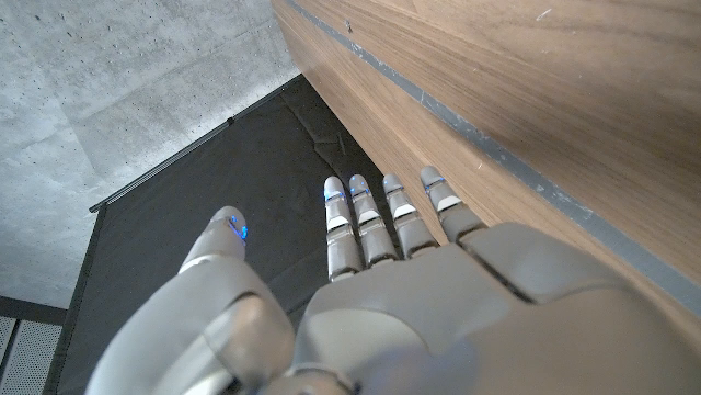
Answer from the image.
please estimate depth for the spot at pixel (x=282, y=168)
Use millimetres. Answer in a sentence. The range from the camera to the spot at pixel (x=282, y=168) is 743 millimetres.
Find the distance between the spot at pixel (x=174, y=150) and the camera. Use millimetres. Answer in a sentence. Along the camera's viewing axis, the spot at pixel (x=174, y=150) is 998 millimetres out.
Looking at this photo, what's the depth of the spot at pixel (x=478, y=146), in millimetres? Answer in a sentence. The range from the camera to the spot at pixel (x=478, y=146) is 242 millimetres.
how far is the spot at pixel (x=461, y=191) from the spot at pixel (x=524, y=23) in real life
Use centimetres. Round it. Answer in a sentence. A straight line from the spot at pixel (x=524, y=23) to the spot at pixel (x=461, y=191) would be 18 centimetres long.
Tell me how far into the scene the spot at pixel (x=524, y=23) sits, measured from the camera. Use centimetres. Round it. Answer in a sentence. Along the camera's viewing axis, the spot at pixel (x=524, y=23) is 15 centimetres out.
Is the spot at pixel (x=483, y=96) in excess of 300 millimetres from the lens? Nope
